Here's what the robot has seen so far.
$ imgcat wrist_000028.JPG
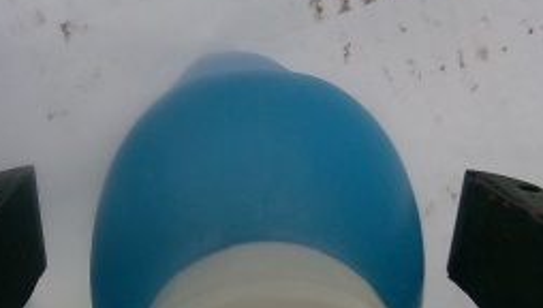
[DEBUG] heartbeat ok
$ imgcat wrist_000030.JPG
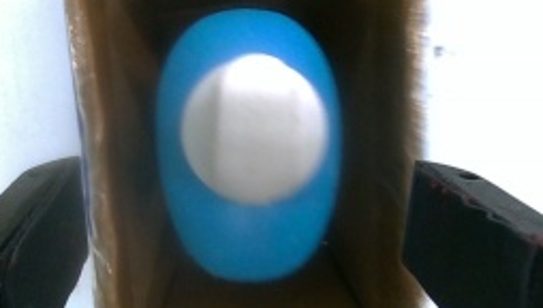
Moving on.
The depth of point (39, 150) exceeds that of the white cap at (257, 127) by 8.0 inches.
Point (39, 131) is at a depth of 11.7 inches.
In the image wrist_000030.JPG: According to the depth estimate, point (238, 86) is 3.8 inches from the camera.
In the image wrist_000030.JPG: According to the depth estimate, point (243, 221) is 4.4 inches from the camera.
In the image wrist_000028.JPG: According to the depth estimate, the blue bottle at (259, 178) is 3.7 inches from the camera.
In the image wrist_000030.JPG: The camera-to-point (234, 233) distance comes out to 4.5 inches.
